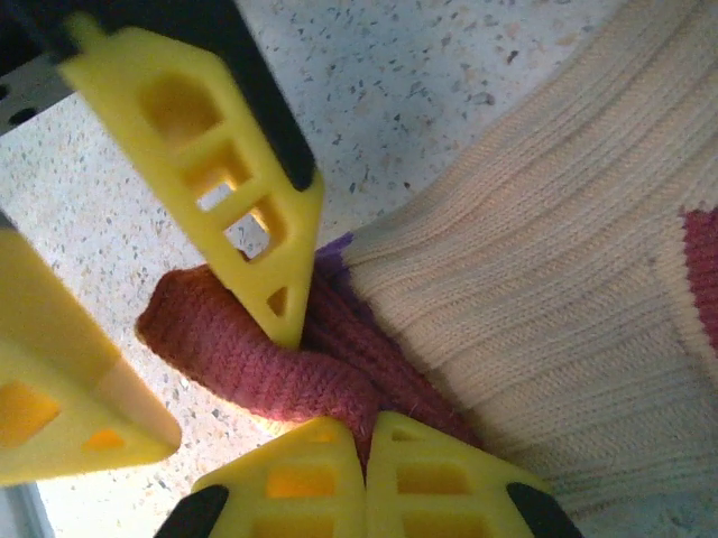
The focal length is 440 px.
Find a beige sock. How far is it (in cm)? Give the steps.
Position in the image: (530, 283)
Edge pixels: (343, 255), (686, 255)
Size in pixels = 686 - 343 = 343 px
Real size ≈ 7.2 cm
Depth = focal length * real size / size in pixels = 440 * 7.2 / 343 = 9.2 cm
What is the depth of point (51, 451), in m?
0.07
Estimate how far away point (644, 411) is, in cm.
8.3
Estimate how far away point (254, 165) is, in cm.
7.5
